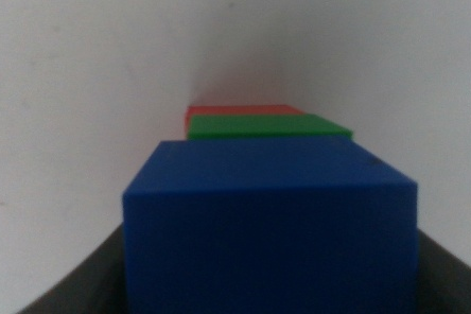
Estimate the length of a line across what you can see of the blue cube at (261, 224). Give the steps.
Real size ≈ 5.5 cm
Edges: (124, 224), (416, 224)
Size in the image = 416 − 124 = 292 px
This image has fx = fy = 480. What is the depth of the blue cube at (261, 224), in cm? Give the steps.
Depth = focal length × real size ÷ size in the image = 480 × 5.5 ÷ 292 = 9.0 cm
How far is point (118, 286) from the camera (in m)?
0.089
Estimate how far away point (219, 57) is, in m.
0.234
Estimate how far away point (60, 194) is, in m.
0.234
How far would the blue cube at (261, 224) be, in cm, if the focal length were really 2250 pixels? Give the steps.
Depth = focal length × real size ÷ size in the image = 2250 × 5.5 ÷ 292 = 42.4 cm
